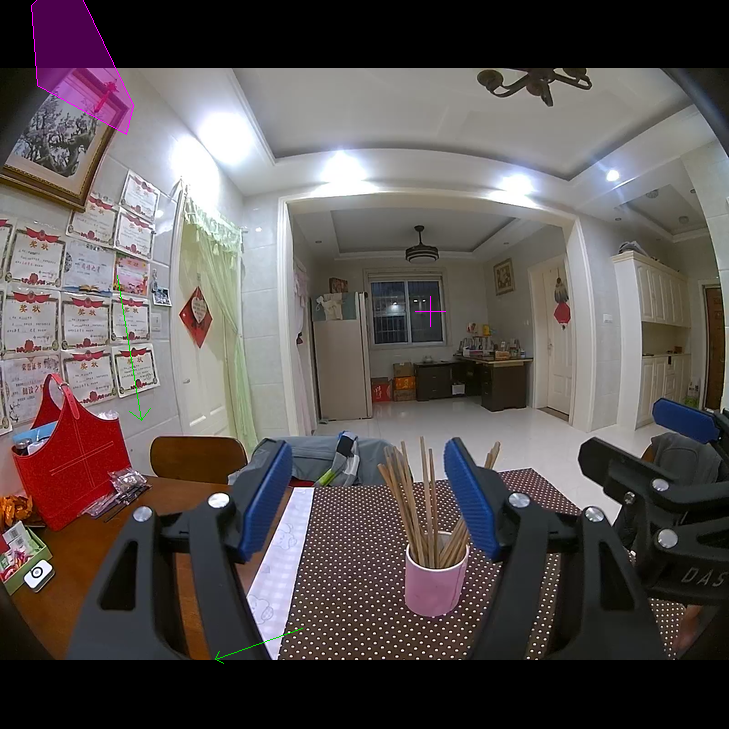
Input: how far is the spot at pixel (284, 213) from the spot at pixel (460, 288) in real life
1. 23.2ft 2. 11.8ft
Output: 2.
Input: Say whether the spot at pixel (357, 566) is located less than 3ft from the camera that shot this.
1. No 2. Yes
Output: 2.
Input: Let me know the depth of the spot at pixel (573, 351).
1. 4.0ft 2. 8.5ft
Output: 2.
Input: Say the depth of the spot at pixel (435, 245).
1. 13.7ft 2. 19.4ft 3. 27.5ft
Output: 1.
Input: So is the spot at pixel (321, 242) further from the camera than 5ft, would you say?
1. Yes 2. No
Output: 1.
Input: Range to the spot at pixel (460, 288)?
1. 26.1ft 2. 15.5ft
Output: 2.
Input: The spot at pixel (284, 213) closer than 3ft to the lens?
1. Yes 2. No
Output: 2.
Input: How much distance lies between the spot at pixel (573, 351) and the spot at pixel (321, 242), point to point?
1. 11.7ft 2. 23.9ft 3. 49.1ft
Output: 1.
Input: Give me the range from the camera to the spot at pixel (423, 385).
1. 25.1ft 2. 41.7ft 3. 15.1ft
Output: 3.
